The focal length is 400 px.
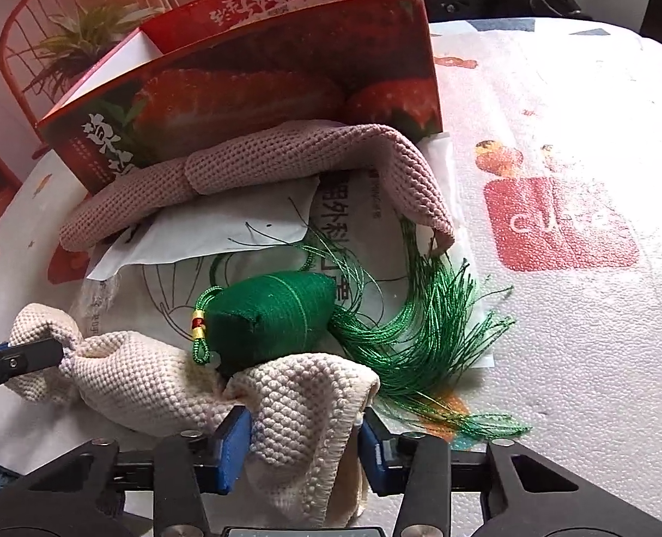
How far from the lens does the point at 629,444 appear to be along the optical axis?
140 millimetres

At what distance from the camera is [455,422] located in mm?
173

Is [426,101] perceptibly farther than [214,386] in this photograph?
Yes

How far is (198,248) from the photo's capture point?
9.16 inches

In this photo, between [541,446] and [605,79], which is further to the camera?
[605,79]

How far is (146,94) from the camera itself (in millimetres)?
247

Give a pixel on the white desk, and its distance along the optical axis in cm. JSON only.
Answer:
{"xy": [621, 121], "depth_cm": 27.2}

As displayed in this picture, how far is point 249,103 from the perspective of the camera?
10.03 inches

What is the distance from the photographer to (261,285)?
172 mm

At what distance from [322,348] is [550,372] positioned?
11.7 centimetres

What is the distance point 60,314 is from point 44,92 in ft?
2.55

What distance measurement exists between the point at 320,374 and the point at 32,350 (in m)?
0.19

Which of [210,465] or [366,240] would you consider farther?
[366,240]

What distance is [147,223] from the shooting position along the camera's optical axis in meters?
0.27

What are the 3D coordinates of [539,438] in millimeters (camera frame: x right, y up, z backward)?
(97, -74, -157)

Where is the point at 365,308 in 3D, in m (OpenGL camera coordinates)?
(0.018, -0.021, -0.212)

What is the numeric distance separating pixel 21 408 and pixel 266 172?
0.27 meters

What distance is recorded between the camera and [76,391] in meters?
0.24
